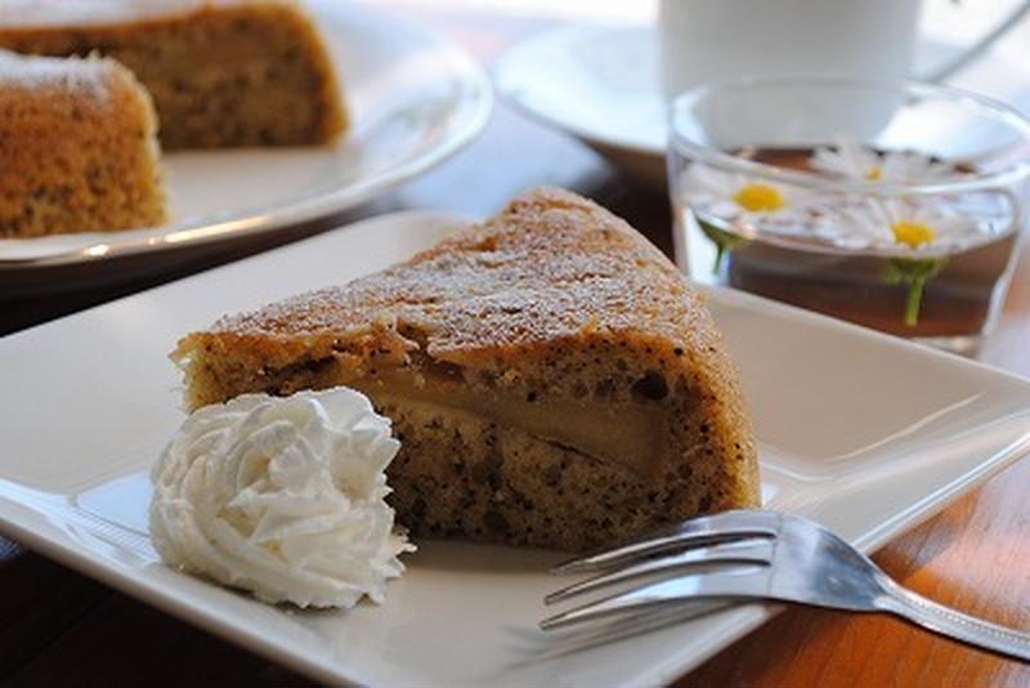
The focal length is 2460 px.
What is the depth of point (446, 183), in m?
0.606
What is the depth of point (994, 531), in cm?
43.0
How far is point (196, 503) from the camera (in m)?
0.390
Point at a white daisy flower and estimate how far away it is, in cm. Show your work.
Position in the image: (901, 227)
Edge pixels: (819, 224), (983, 229)
Apparent span = sqrt((983 - 819)^2 + (229 - 224)^2) = 164 px
Real span: about 3.4 cm
Distance = focal length * real span / apparent span = 2460 * 3.4 / 164 = 51.0 cm
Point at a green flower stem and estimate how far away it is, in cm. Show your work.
Position in the image: (913, 281)
Edge pixels: (907, 326), (917, 259)
Apparent span = sqrt((917 - 907)^2 + (326 - 259)^2) = 68 px
Real span: about 1.4 cm
Distance = focal length * real span / apparent span = 2460 * 1.4 / 68 = 50.6 cm
